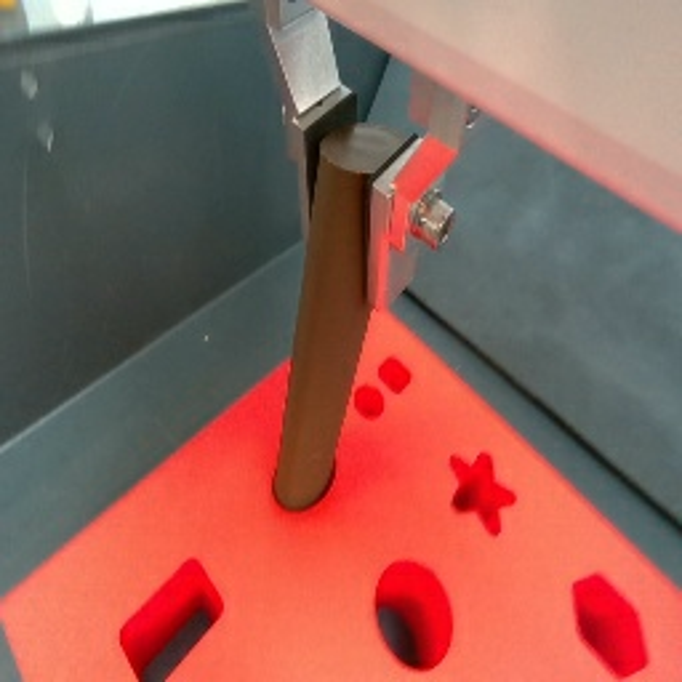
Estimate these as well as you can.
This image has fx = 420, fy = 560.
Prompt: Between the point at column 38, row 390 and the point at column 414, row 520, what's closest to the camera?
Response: The point at column 414, row 520 is closer.

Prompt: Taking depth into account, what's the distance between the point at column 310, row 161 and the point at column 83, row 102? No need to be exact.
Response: 176 mm or so.

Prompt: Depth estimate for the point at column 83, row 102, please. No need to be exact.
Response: It's 227 mm away.

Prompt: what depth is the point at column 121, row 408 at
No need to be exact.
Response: Depth: 265 mm.

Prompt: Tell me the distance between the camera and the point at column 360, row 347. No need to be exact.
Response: Close to 153 mm.

